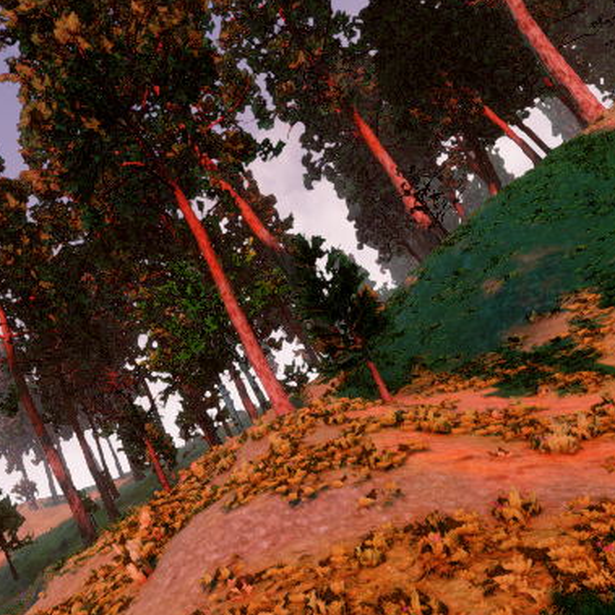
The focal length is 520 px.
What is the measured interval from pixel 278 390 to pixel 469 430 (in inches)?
375

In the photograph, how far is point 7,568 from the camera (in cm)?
4240

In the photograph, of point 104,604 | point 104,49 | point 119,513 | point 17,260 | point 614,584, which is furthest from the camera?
point 119,513

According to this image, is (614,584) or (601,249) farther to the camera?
(601,249)

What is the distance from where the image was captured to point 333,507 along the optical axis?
782 centimetres

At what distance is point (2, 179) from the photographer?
32.2 meters

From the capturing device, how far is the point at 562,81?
35826mm

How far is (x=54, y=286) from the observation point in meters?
30.3

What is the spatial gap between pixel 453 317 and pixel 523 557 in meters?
16.7

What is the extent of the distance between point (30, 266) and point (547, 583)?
3099 cm

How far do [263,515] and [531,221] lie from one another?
63.9ft

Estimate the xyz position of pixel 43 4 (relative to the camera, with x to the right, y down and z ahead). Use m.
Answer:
(-9.65, -10.91, 18.63)

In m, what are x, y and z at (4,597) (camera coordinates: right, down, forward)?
(-24.50, 23.55, 36.61)

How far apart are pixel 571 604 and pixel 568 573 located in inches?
15.5

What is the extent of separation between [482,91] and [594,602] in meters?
48.2

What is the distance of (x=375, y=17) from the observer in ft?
158

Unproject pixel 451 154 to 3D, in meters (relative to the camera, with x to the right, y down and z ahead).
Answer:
(19.66, -21.19, 81.17)

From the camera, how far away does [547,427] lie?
33.9 feet

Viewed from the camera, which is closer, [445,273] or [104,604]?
[104,604]

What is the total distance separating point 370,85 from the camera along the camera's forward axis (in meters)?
69.3

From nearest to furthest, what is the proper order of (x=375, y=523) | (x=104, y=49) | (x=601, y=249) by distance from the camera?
1. (x=375, y=523)
2. (x=104, y=49)
3. (x=601, y=249)

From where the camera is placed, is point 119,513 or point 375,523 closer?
point 375,523

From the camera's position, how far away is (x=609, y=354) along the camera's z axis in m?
14.8
